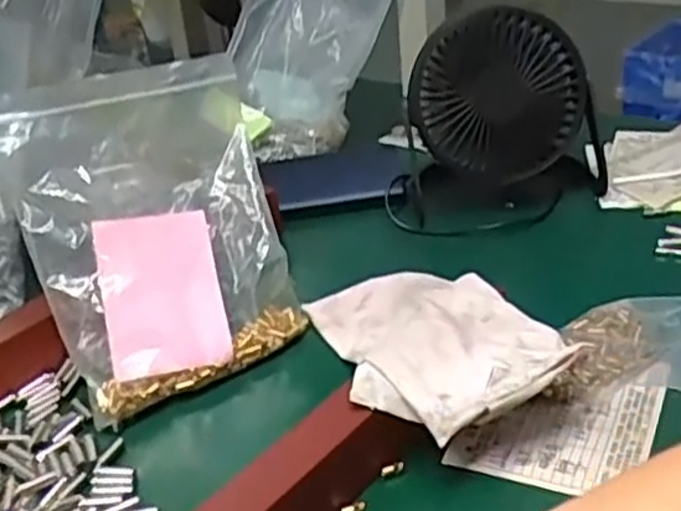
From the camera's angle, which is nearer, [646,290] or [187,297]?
[187,297]

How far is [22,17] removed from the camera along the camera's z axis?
0.595 meters

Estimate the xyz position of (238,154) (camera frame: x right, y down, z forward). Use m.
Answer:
(-0.062, -0.062, 0.503)

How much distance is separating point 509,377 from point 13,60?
16.17 inches

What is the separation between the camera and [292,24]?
70.7cm

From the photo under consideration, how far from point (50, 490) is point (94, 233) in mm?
140

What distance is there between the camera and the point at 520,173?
59.9 cm

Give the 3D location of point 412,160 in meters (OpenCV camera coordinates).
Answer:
(0.055, -0.073, 0.627)

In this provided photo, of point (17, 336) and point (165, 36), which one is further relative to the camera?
point (165, 36)

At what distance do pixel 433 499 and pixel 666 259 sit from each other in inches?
9.84

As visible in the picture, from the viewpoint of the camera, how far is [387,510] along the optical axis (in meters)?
0.373

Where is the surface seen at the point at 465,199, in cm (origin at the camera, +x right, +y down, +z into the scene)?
(9.3, -4.2, 60.6)

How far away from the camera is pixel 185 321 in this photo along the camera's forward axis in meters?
0.469

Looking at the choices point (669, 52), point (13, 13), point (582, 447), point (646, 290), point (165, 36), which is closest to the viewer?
point (582, 447)

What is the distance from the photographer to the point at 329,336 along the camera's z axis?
0.488 metres

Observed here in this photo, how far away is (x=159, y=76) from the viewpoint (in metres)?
0.478

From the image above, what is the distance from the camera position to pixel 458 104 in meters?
0.625

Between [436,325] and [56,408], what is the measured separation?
21.5 centimetres

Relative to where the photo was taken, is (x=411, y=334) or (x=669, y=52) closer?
(x=411, y=334)

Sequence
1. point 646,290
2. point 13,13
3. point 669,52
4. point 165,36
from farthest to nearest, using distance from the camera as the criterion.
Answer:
1. point 669,52
2. point 165,36
3. point 13,13
4. point 646,290

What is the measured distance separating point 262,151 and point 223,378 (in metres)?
0.269

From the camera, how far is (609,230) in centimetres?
57.2

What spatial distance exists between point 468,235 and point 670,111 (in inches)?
66.53
